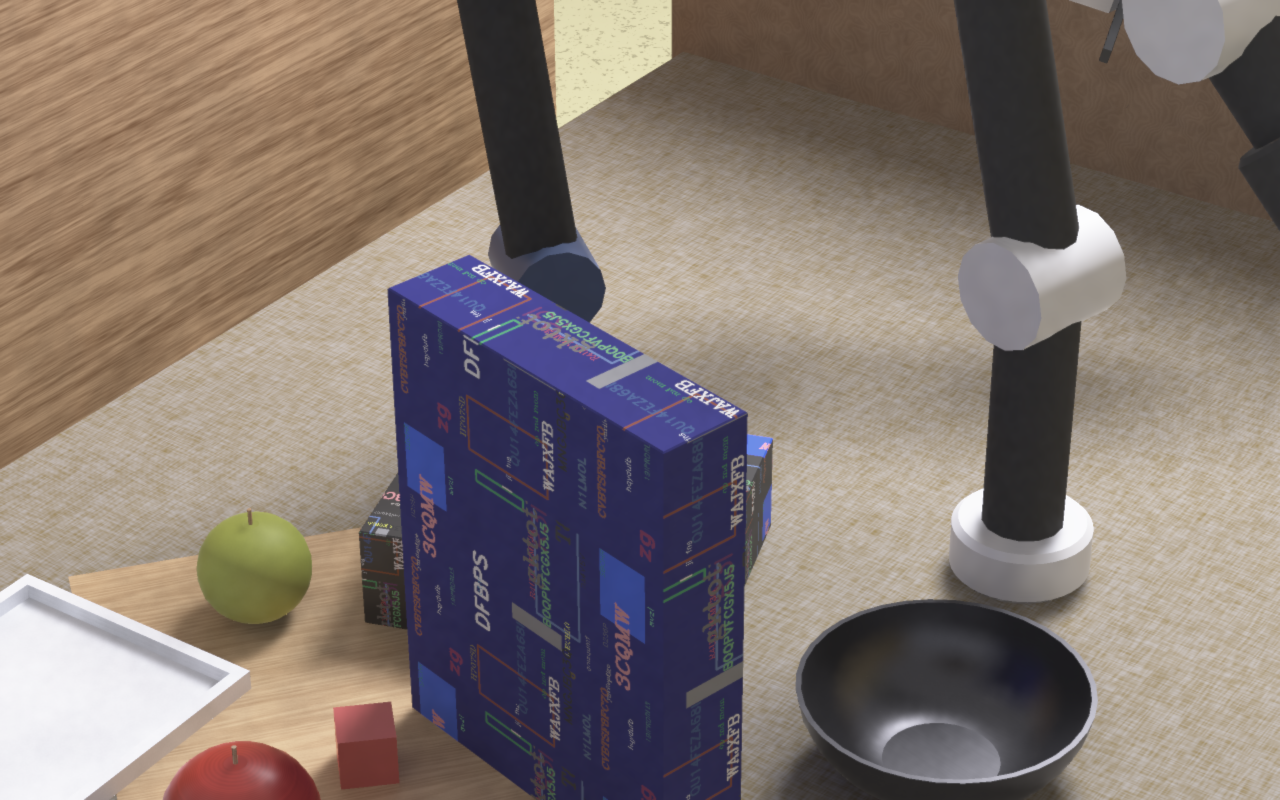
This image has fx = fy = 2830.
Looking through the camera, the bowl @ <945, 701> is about 5.2 ft away.
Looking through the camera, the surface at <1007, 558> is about 5.4 ft away.
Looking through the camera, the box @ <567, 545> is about 4.6 ft away.
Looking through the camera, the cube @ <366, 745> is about 5.0 ft away.
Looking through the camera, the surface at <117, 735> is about 5.1 ft away.
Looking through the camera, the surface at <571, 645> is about 4.7 ft away.
